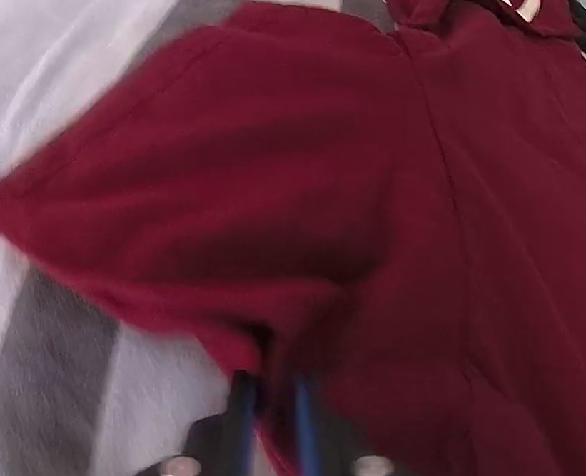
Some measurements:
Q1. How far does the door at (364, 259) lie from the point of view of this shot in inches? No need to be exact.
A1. I don't see any door in this image.

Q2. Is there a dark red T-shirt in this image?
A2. Yep.

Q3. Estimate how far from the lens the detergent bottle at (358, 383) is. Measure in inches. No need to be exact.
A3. I can't see the detergent bottle here.

